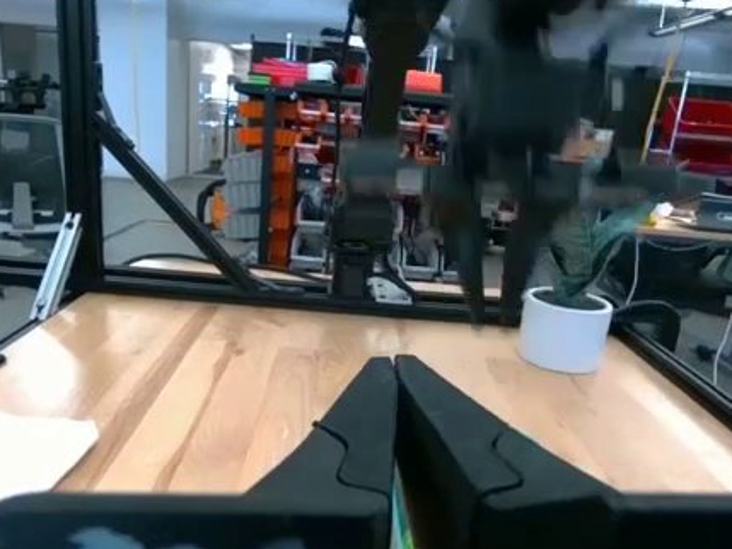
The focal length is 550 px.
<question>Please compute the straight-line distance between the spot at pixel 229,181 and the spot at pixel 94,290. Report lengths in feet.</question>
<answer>7.1 ft</answer>
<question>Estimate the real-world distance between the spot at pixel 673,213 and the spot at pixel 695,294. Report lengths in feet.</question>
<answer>2.0 ft</answer>
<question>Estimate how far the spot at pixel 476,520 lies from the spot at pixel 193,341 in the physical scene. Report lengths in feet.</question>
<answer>1.9 ft</answer>
